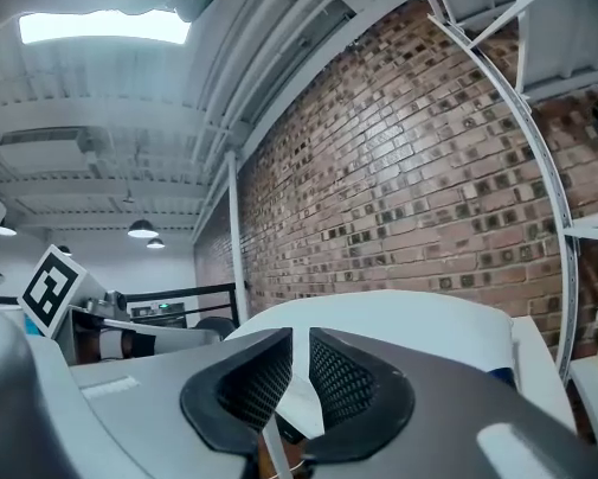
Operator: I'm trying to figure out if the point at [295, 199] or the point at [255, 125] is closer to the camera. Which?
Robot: The point at [295, 199]
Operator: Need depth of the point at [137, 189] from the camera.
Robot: 2.64 metres
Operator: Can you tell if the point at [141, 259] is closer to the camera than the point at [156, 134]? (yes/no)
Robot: No
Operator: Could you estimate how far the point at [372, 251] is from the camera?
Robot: 0.79 metres
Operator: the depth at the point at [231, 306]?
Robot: 1.81 metres
